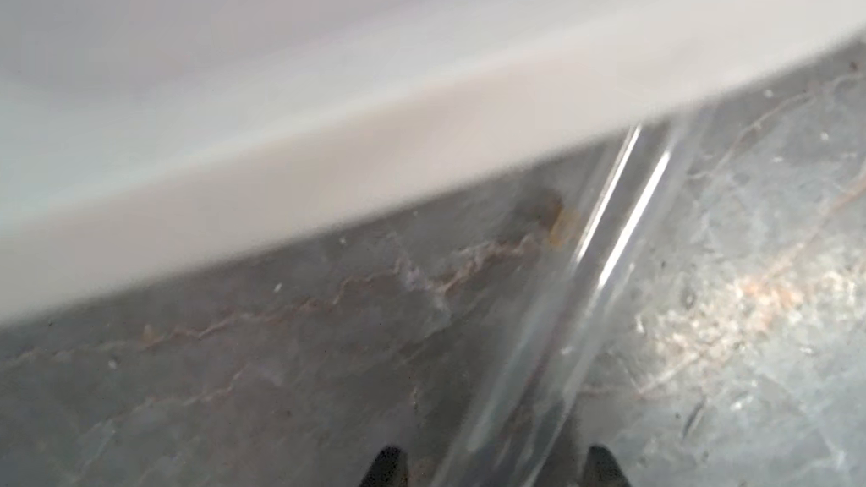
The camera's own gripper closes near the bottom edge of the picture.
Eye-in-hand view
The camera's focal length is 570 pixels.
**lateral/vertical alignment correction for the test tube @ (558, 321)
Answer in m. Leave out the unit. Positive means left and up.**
(-0.012, 0.021)

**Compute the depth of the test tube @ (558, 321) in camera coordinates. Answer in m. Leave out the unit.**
0.098

